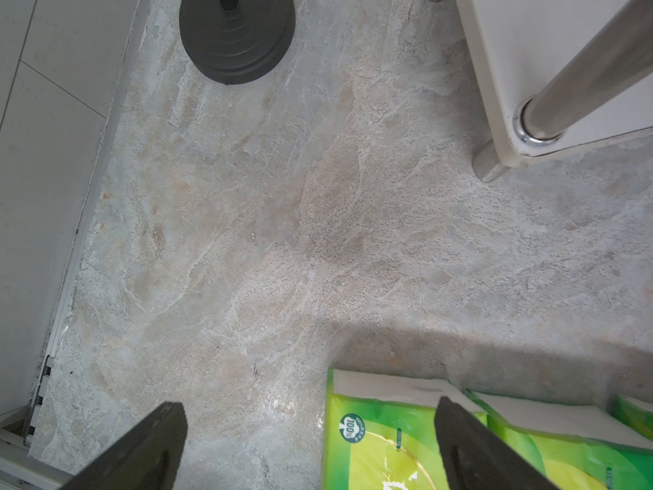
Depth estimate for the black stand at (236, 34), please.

I'd say 248 mm.

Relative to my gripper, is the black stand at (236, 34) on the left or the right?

My answer: left.

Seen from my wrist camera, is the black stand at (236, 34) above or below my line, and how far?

Offset is 143 mm up.

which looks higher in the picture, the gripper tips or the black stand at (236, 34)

In the picture, the black stand at (236, 34) appears higher than the gripper tips.

